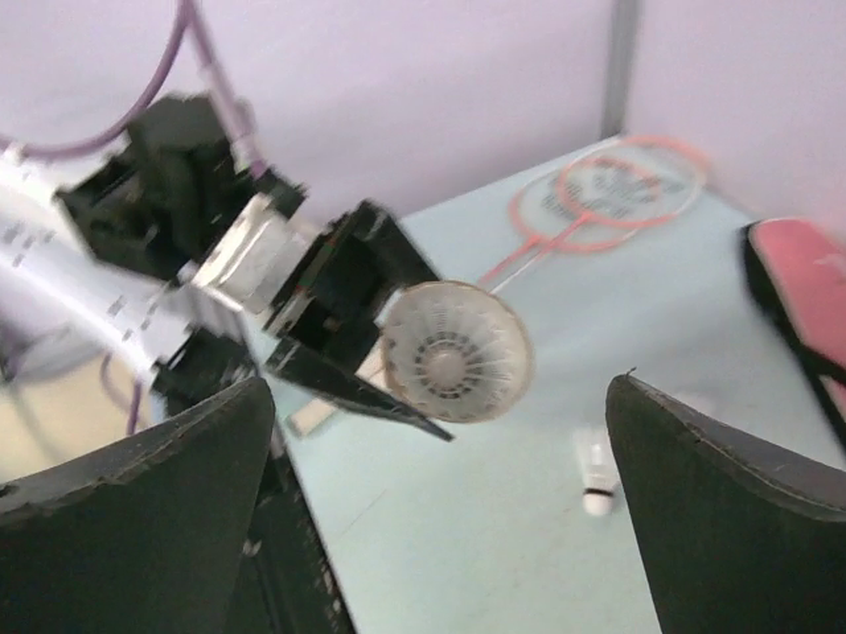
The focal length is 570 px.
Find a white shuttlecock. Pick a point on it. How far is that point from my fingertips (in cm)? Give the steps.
Where the fingertips would meet: at (435, 386), depth ≈ 14.9 cm
White shuttlecock: at (459, 357), depth ≈ 27.2 cm
Forward = object depth - fingertip depth = 27.2 - 14.9 = 12.3 cm
Right of the fingertips ≈ 1.1 cm
Down from the fingertips ≈ 0.1 cm
Straight-line distance = sqrt(forward^2 + right^2 + down^2) = sqrt(12.3^2 + 1.1^2 + 0.1^2) = 12.3 cm
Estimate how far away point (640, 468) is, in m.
0.12
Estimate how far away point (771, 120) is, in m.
0.75
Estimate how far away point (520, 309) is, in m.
0.73
